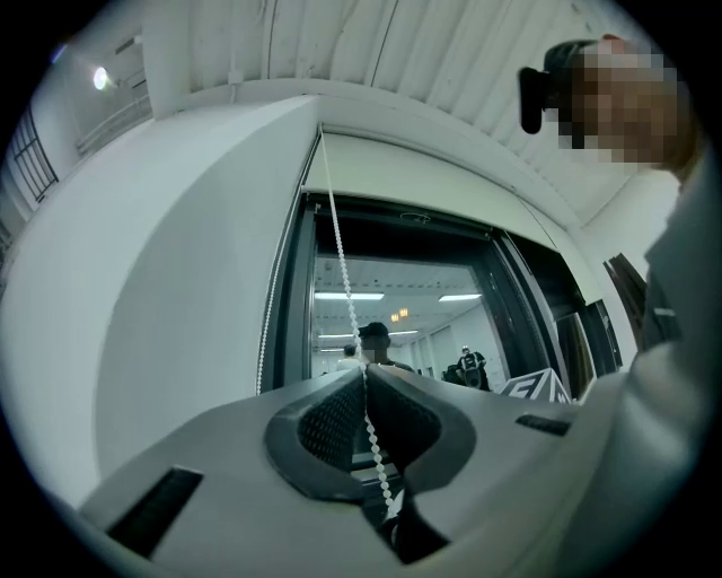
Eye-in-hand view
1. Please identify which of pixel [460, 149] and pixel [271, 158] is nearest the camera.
pixel [271, 158]
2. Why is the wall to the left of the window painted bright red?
The wall to the left of the window isn't red; it is white.
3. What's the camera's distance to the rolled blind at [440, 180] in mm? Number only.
706
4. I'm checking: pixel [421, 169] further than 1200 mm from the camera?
no
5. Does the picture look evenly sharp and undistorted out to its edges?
No, it has a strong fisheye distortion, with curved lines and black corners.
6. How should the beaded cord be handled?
Grip it gently and pull straight down.
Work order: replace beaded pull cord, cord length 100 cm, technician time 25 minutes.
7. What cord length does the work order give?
The work order gives a cord length of 100 cm.
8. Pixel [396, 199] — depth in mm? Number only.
513
